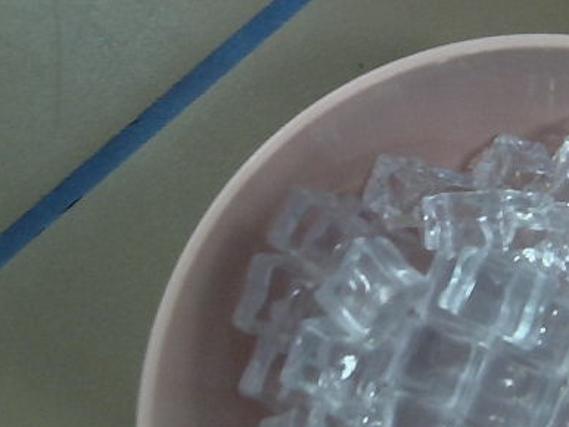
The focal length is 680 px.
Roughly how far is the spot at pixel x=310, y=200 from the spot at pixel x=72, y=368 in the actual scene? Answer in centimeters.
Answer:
12.4 centimeters
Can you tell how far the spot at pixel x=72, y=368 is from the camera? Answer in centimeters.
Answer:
27.7 centimeters
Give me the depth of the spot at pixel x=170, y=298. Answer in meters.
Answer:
0.210 meters
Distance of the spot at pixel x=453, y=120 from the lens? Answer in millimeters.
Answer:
224 millimeters
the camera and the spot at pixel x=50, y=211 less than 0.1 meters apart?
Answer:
No
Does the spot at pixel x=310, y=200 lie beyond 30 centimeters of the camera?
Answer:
No
